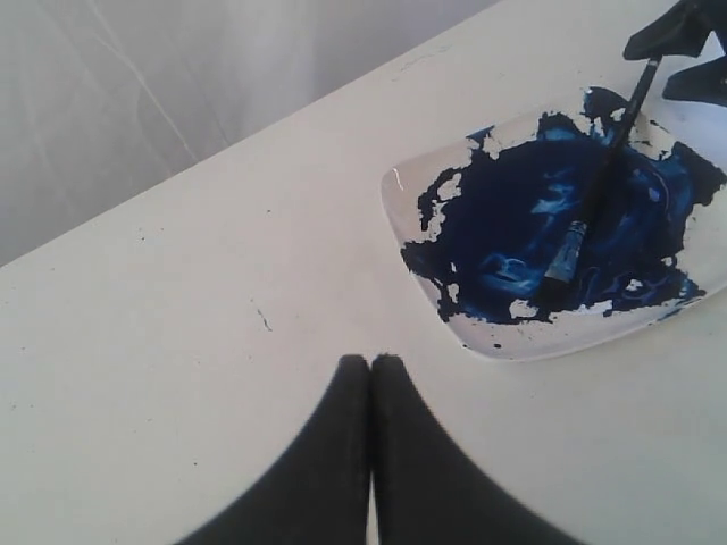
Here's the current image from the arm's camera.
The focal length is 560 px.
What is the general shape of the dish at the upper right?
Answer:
Square with rounded corners
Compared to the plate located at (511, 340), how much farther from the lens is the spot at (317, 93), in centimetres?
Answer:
I'd say 34.7 cm.
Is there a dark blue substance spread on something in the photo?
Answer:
Yes, there is
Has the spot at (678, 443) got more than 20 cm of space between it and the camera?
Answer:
Yes.
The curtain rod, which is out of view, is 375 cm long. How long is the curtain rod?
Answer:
The curtain rod is 375 cm long.
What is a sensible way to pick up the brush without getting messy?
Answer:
Grip the clean upper handle
